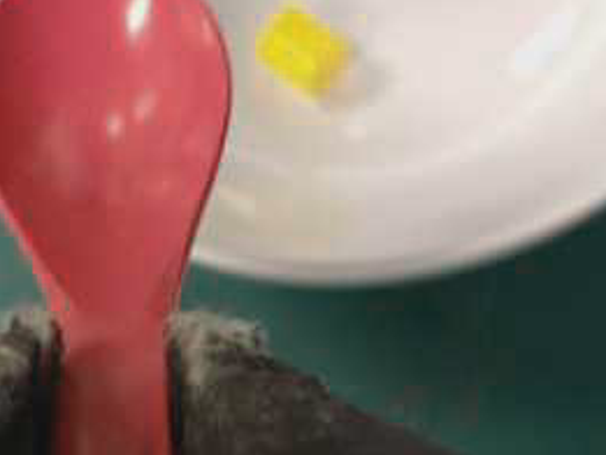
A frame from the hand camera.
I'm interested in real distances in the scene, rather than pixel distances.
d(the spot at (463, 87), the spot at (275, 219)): 1.9 inches
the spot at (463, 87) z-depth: 12.0 inches
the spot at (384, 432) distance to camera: 4.6 inches
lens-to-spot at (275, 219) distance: 11.3 inches
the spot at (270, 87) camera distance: 12.2 inches
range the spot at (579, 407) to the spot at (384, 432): 7.1 inches
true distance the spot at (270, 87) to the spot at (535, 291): 2.6 inches
